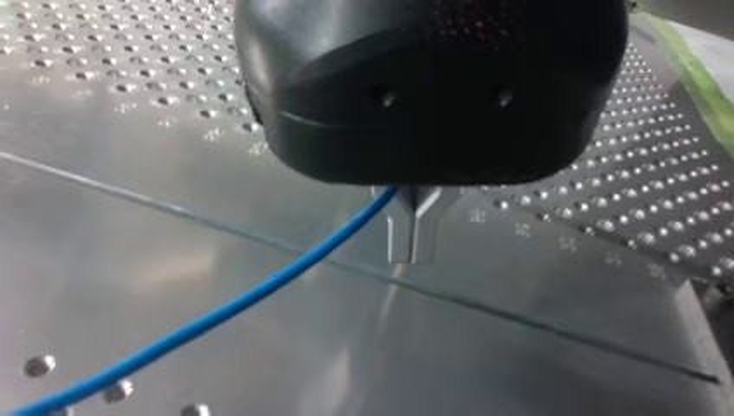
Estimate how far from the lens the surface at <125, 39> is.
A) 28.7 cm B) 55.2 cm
A
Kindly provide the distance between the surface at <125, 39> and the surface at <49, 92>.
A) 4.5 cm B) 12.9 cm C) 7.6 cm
C
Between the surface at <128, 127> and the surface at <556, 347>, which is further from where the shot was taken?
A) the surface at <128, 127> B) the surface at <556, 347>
A
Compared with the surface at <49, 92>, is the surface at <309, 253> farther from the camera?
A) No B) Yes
A
